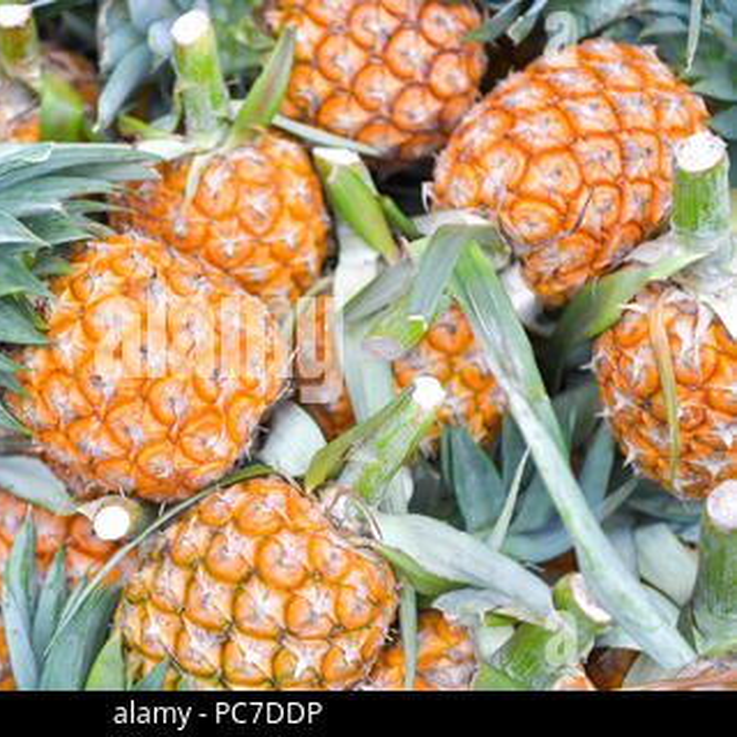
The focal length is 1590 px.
If I'm looking through this camera, how far away is the orange pineapple at (256, 595), in inches?
Estimated at 23.7 inches.
Does the ripe pineapple at (233, 183) stretch wider than 5.6 inches?
nope
will need to grip the orange pineapple at (256, 595), how wide is it
Use inches.
I'd say 4.1 inches.
